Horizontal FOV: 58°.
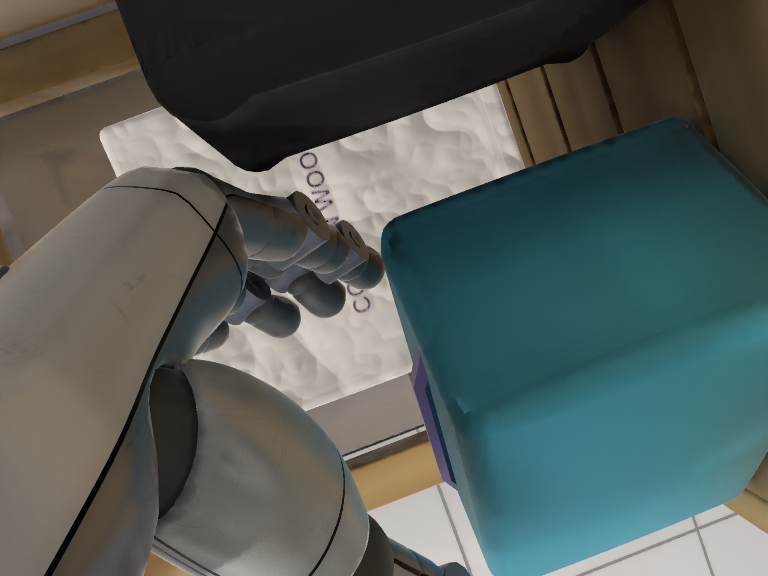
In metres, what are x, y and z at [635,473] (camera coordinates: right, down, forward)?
(0.063, 0.046, 0.171)

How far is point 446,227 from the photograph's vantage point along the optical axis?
0.569ft

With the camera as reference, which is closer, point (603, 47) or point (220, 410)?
point (220, 410)

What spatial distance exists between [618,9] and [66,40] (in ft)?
0.961

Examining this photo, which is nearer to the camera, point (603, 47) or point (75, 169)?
point (603, 47)

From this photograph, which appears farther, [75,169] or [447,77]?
[75,169]

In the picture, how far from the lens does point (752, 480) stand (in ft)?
0.748

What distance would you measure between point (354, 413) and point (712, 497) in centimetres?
25.8

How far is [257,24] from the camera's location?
119 millimetres

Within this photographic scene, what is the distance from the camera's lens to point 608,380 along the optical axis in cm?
14.0

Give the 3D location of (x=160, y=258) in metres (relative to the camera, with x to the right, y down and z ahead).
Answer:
(-0.035, -0.005, 0.109)

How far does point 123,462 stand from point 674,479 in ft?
0.498

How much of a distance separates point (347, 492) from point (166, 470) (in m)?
0.032

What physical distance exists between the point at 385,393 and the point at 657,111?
28.0 centimetres

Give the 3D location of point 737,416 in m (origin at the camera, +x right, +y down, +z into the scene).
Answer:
(0.086, 0.031, 0.167)

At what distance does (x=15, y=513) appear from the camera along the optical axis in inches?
2.76

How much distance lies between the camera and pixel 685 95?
0.185 meters

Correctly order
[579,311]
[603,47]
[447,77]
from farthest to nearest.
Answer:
[603,47] > [447,77] > [579,311]

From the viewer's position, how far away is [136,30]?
0.122 m

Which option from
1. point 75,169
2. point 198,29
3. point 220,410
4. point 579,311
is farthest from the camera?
point 75,169

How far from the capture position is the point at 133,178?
0.128 m

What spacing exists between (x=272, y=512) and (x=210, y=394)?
1.9 centimetres

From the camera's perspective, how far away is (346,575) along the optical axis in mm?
113
